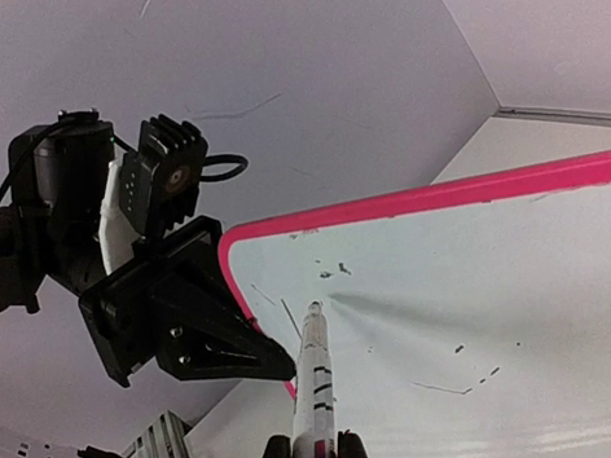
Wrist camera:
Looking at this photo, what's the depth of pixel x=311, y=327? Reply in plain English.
About 14.1 centimeters from the camera.

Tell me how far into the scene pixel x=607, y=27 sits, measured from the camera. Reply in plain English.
Roughly 44.2 centimeters.

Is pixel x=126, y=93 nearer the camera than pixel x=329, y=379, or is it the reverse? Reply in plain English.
The nearer one is pixel x=329, y=379.

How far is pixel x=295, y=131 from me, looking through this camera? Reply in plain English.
Pixel x=295, y=131 sits about 61.6 centimeters away.

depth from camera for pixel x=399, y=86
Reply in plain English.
I'd say 67.2 centimeters.

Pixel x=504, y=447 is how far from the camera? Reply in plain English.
14.2 centimeters from the camera.

